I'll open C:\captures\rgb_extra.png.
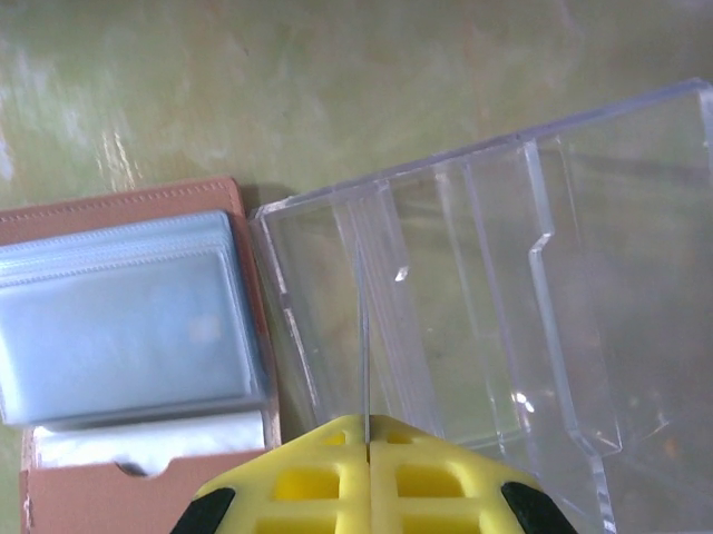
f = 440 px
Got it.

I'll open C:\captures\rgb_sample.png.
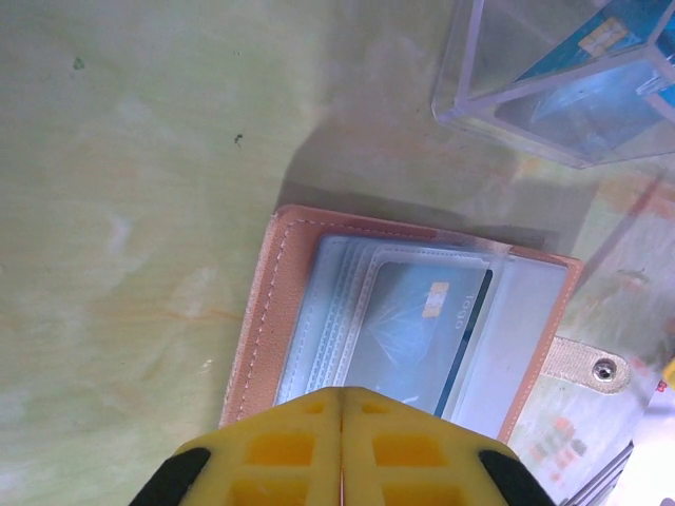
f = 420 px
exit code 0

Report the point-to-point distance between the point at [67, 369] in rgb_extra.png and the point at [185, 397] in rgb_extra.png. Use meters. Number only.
0.044
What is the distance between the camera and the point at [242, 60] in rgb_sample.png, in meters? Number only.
0.077
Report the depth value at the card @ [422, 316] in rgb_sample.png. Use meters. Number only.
0.120
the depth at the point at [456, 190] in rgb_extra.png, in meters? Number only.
0.151
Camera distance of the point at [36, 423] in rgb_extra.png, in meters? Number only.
0.158
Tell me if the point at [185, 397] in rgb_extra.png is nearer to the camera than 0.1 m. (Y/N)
N
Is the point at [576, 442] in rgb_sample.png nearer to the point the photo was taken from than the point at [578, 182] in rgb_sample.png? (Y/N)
N
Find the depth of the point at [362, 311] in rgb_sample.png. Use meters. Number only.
0.105
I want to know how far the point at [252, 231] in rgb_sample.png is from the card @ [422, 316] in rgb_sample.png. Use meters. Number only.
0.057
